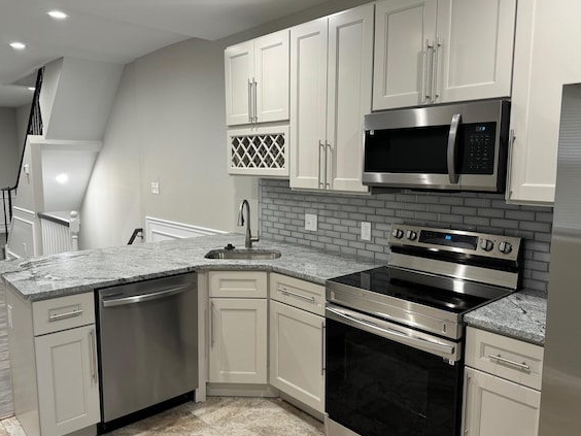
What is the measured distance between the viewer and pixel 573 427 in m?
1.45

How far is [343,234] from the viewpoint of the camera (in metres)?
3.05

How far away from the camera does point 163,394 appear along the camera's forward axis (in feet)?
8.94

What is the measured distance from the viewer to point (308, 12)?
10.3ft

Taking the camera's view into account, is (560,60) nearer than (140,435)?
Yes

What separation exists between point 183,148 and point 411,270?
265 centimetres

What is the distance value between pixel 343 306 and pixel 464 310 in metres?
0.61

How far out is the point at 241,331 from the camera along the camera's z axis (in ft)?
9.35

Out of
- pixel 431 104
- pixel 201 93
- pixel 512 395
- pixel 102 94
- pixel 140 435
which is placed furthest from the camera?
pixel 102 94

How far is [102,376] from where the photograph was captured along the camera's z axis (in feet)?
8.08

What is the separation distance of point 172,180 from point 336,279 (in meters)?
2.69

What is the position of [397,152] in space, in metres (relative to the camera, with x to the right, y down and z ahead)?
(0.53, -0.33, 2.28)

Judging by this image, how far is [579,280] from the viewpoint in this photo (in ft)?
4.58

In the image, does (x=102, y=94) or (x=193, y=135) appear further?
(x=102, y=94)

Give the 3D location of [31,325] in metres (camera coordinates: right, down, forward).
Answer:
(-1.25, 0.52, 2.22)

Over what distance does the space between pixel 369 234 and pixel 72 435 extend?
2.02m

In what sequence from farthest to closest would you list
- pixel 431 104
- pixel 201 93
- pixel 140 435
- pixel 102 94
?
pixel 102 94 → pixel 201 93 → pixel 140 435 → pixel 431 104

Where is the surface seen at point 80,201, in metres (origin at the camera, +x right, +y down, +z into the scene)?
(-2.91, -0.23, 6.38)

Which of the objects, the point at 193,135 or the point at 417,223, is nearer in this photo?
the point at 417,223

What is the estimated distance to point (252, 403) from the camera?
114 inches

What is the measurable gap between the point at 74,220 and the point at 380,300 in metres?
4.12

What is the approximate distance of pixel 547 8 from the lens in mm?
1777

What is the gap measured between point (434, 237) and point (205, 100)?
8.02ft
